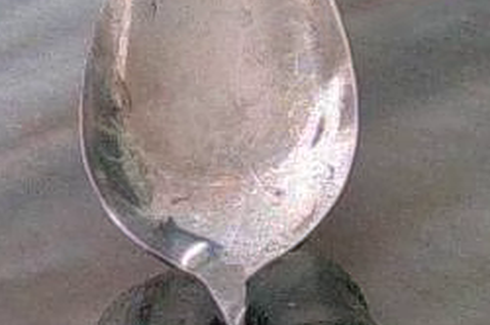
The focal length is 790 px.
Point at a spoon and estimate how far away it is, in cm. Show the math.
Location: (218, 81)
Opposite edges: (92, 40), (346, 180)
Size in the image = √((346 - 92)² + (180 - 40)²) = 290 px
Real size ≈ 4.3 cm
Distance from the camera = focal length × real size / size in the image = 790 × 4.3 / 290 = 11.7 cm
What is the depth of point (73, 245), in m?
0.132
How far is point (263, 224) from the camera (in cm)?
11.2
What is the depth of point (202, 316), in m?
0.086
